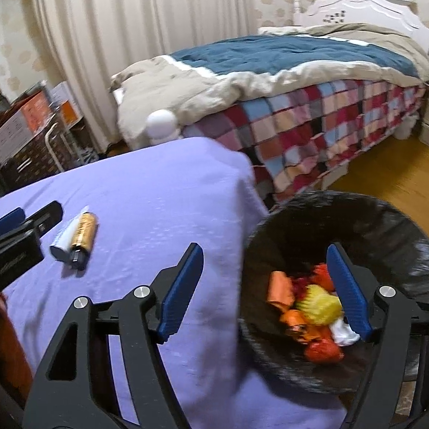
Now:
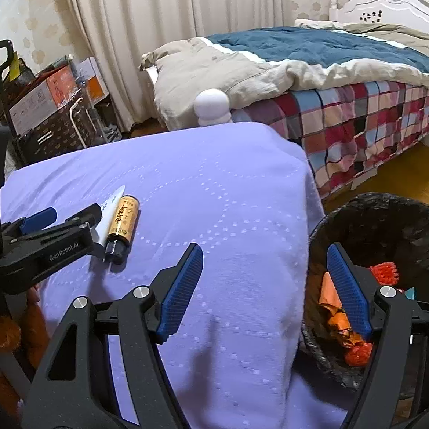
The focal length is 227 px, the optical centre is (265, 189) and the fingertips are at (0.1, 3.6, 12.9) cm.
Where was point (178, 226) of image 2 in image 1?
[125, 235]
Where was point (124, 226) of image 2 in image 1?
[84, 238]
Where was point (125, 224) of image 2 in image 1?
[85, 236]
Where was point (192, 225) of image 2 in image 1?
[134, 233]
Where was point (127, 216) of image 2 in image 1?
[86, 230]
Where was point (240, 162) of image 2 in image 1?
[178, 175]
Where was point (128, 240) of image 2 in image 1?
[87, 249]
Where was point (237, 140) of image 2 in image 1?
[178, 155]
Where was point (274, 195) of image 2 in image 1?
[203, 202]
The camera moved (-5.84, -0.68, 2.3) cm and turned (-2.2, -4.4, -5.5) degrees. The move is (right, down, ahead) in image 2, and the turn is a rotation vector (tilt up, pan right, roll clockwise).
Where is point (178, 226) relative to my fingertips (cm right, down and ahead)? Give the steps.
Same point in image 1: (125, 235)
Lens distortion: too large to triangulate
Depth ~ 19.7 cm
Right of the camera ~ -8.1 cm
Down from the camera ~ 3.4 cm
From the fingertips = (right, down, depth) - fingertips = (-8.1, 3.4, 19.7) - (0.1, 3.6, 12.9) = (-8.2, -0.2, 6.8) cm
Between the fingers? no
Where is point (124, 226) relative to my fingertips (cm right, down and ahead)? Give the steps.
Same point in image 1: (84, 238)
Lens distortion: too large to triangulate
Depth ~ 17.8 cm
Right of the camera ~ -13.0 cm
Down from the camera ~ 3.4 cm
From the fingertips = (right, down, depth) - fingertips = (-13.0, 3.4, 17.8) - (0.1, 3.6, 12.9) = (-13.1, -0.2, 4.9) cm
Between the fingers? no
